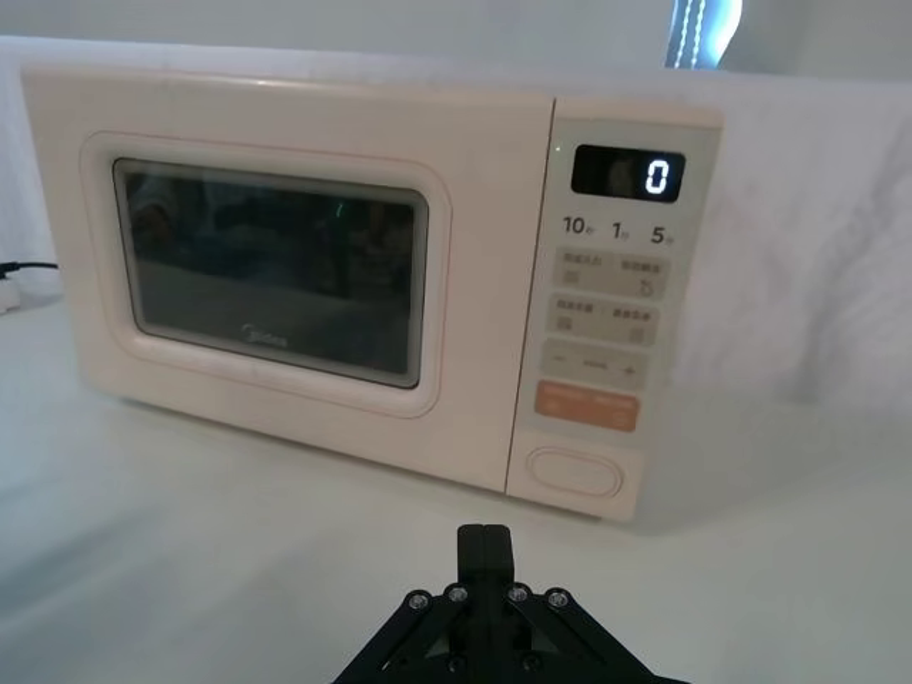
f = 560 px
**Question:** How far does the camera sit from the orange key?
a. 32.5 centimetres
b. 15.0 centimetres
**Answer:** a

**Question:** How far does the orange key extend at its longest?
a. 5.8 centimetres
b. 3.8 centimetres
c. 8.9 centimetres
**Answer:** a

